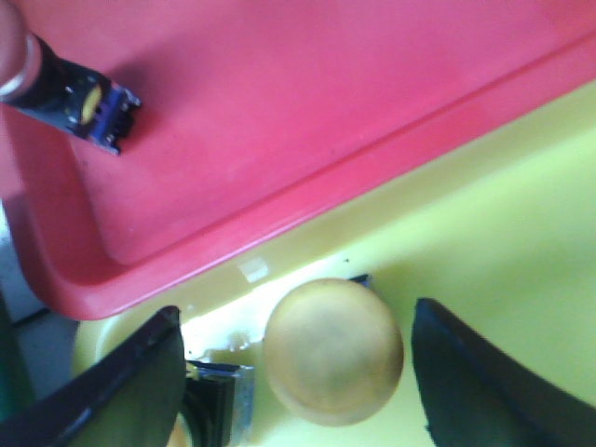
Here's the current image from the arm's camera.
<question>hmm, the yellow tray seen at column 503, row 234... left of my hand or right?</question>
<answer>right</answer>
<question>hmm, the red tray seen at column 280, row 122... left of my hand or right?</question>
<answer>left</answer>
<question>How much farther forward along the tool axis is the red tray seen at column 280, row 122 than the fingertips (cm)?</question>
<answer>11.7</answer>
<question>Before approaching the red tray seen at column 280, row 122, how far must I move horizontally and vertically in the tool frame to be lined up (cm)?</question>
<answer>1.1 to the left and 3.5 up</answer>
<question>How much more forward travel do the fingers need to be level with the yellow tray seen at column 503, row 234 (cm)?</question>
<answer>7.6</answer>
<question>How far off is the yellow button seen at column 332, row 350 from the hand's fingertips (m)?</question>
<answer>0.009</answer>
